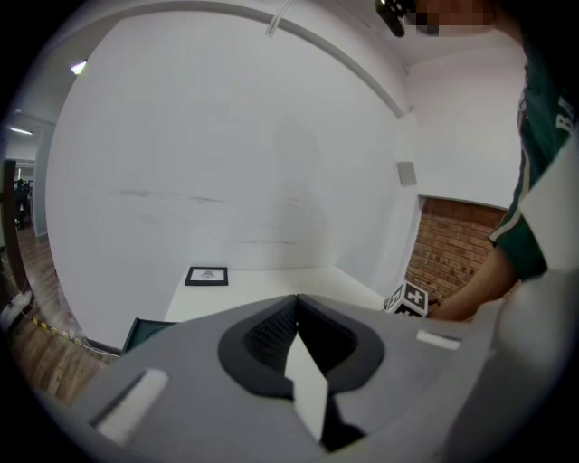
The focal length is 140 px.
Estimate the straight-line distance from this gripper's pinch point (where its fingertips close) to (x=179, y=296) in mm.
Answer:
432

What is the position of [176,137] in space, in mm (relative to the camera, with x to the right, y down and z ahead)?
(-411, -338, 348)

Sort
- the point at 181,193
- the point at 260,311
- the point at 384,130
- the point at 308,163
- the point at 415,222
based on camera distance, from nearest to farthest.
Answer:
the point at 260,311 → the point at 181,193 → the point at 308,163 → the point at 384,130 → the point at 415,222

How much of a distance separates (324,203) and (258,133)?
0.445m

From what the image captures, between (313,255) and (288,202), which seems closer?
(288,202)

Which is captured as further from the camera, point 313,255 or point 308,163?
point 313,255

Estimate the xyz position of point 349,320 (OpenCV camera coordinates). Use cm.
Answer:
(3.3, 5.1, 6.5)

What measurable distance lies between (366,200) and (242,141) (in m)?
0.792

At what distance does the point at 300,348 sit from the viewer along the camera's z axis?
265 mm

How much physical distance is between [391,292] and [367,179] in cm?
107.9

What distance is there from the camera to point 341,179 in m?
0.691

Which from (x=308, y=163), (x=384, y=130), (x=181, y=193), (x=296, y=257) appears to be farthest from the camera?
(x=384, y=130)

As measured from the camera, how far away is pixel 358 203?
790 mm

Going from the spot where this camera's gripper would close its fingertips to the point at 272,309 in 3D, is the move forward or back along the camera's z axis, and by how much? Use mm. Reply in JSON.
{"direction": "back", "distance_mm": 28}

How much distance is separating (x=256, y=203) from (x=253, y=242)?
169 millimetres

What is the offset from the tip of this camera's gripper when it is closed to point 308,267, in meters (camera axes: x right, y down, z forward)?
(0.092, 0.151, 0.619)

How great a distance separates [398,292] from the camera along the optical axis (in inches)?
9.71

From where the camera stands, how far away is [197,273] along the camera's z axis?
0.443m

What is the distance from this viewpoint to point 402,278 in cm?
109.4

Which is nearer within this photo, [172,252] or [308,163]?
[172,252]

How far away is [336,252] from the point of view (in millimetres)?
796

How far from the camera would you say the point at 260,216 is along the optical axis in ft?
1.823

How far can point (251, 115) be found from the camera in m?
0.437

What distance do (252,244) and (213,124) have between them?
50.7 cm

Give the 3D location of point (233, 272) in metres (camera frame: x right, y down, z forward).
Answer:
(-0.240, 0.180, 0.538)

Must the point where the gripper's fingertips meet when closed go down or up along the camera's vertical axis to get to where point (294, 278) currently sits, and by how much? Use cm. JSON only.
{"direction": "down", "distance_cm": 16.6}

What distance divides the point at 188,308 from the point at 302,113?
2.823 ft
